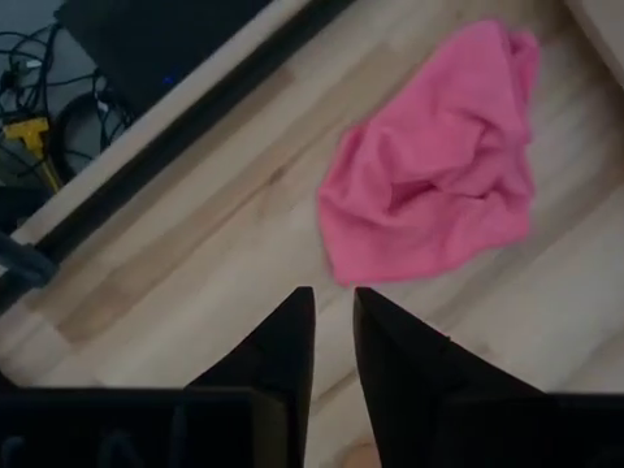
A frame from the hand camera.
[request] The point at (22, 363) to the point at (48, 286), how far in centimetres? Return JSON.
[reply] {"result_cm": 7.2}
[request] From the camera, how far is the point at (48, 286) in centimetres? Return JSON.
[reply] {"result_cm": 34.3}
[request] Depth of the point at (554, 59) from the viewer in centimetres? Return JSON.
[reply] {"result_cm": 36.7}
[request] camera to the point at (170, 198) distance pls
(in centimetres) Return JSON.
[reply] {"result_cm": 34.7}
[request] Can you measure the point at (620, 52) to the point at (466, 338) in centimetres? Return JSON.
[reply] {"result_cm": 26.1}
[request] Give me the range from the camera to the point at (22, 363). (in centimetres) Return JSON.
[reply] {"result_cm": 34.8}
